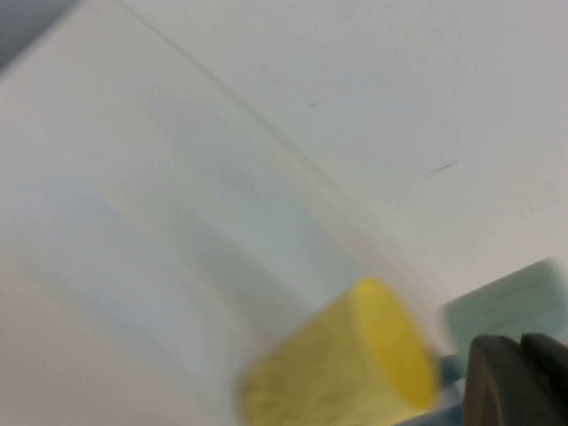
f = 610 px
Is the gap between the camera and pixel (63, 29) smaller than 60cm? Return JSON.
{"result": true}
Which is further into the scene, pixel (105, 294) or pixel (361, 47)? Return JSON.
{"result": "pixel (361, 47)"}
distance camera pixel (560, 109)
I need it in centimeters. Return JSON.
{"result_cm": 63.6}
